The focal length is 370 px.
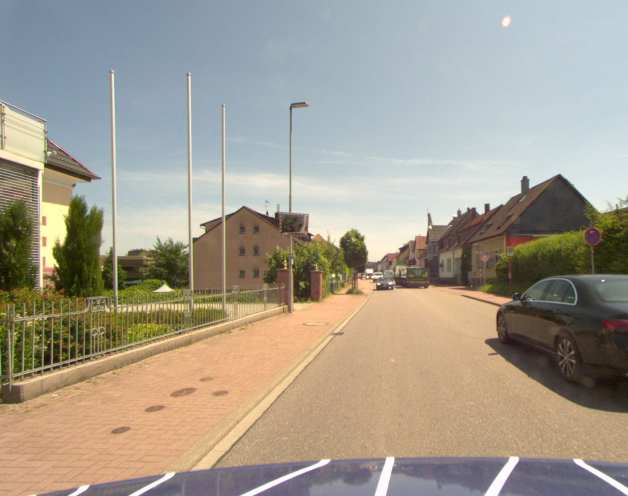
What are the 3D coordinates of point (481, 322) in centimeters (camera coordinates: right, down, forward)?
(559, 246, 1113)

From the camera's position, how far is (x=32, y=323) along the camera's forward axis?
6.41 m

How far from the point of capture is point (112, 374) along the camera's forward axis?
20.6ft

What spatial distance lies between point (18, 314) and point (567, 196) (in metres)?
33.0

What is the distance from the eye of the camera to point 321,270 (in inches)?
876

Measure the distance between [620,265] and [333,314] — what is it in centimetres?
1077

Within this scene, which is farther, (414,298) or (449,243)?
(449,243)

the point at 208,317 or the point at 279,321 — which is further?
the point at 279,321

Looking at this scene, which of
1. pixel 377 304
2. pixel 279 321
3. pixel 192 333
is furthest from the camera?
pixel 377 304

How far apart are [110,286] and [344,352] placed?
675 cm

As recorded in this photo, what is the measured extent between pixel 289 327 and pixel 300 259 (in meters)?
10.7

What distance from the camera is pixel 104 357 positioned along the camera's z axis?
6.75 metres

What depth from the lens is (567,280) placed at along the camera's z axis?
13921 millimetres

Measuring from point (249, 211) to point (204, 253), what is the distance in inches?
307

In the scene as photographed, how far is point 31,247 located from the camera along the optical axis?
802cm

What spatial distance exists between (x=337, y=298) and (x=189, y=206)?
613 inches

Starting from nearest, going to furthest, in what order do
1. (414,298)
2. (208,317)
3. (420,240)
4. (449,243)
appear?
(208,317) → (414,298) → (449,243) → (420,240)

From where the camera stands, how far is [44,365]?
5848 mm

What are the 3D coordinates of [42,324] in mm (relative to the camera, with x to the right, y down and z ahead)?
(-3777, 1145, 6196)

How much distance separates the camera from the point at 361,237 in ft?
95.4

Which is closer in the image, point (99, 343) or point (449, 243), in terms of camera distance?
point (99, 343)

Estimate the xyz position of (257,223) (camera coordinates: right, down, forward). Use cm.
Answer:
(-642, -294, 4911)

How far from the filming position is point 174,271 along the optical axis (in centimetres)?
7210
